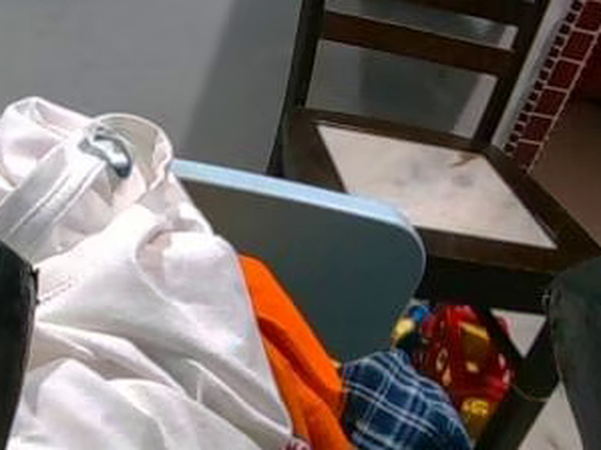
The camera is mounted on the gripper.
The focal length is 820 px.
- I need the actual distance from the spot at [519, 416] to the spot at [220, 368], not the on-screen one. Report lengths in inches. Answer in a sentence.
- The segment joining the spot at [519, 416] and the spot at [220, 368] has a length of 35 inches.
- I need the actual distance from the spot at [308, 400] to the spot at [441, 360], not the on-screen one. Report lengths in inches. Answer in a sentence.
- The segment joining the spot at [308, 400] and the spot at [441, 360] has a length of 36 inches.
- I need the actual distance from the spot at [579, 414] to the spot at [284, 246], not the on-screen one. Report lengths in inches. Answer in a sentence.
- The segment joining the spot at [579, 414] and the spot at [284, 246] has a length of 17 inches.
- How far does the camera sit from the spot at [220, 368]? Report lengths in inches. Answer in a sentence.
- The spot at [220, 368] has a depth from the camera of 12 inches.
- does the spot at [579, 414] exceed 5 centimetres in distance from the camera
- yes
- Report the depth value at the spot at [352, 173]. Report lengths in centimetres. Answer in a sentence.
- The depth of the spot at [352, 173] is 106 centimetres.
